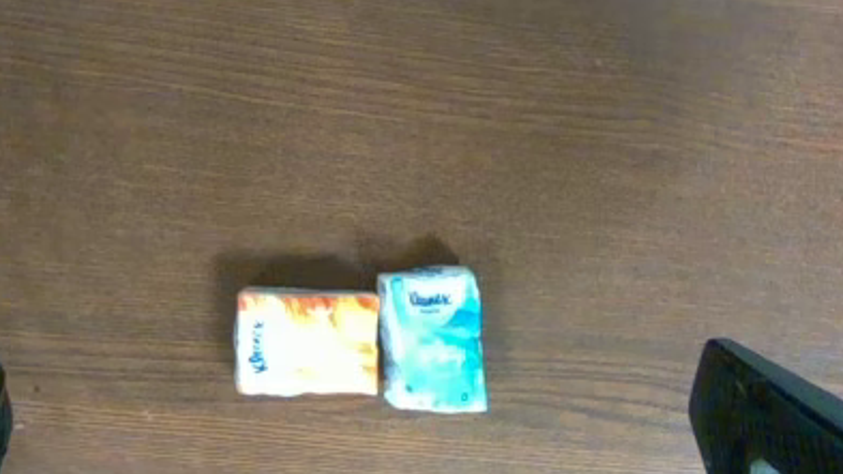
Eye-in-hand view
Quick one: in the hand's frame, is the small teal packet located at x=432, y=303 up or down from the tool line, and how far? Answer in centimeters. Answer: Move 16.9 centimeters down.
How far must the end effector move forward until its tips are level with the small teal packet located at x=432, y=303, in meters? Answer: That'd be 0.222 meters.
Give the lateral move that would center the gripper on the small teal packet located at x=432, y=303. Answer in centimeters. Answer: That's 4.0 centimeters right.
